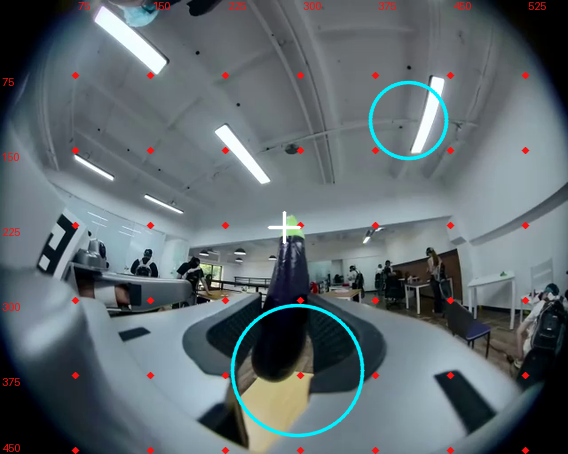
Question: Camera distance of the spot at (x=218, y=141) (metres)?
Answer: Roughly 2.54 m.

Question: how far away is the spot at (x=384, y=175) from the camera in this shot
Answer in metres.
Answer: That's 2.93 m.

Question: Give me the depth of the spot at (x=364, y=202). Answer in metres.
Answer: 2.94 m from the camera.

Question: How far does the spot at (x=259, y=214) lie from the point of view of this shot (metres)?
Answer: Around 4.03 m.

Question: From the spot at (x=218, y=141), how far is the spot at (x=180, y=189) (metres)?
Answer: roughly 2.76 m

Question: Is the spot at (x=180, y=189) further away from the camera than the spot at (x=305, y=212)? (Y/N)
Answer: Y.

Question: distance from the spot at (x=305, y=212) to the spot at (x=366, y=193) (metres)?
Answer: The distance is about 1.63 m.

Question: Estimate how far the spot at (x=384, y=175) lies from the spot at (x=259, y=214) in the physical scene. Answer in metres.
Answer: Estimated: 3.71 m.

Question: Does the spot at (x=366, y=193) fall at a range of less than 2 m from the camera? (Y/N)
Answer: N.

